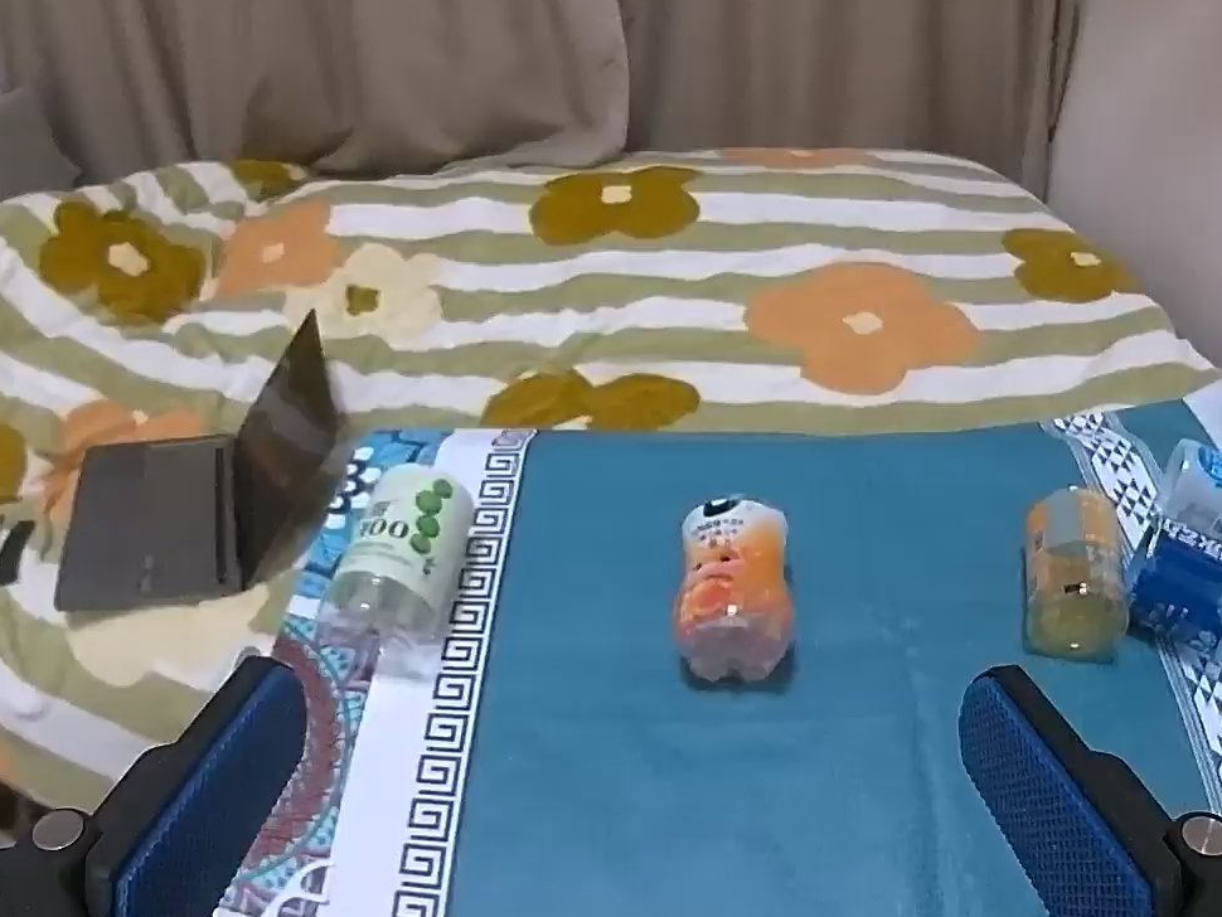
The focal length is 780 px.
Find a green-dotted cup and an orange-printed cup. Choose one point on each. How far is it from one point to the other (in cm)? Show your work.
Green-dotted cup: at (393, 563), depth ~ 38.5 cm
Orange-printed cup: at (732, 592), depth ~ 36.3 cm
Offset across the image ~ 17.1 cm
Depth offset = 38.5 - 36.3 = 2.2 cm
Total distance = sqrt(offset across the image**2 + depth offset**2) = sqrt(17.1**2 + 2.2**2) = 17.2 cm
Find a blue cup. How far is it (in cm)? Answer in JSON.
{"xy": [1196, 583], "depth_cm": 34.4}
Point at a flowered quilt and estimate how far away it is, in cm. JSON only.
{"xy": [593, 266], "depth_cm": 106.4}
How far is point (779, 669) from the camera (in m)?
0.394
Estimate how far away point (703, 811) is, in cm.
33.7
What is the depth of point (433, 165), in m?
1.443
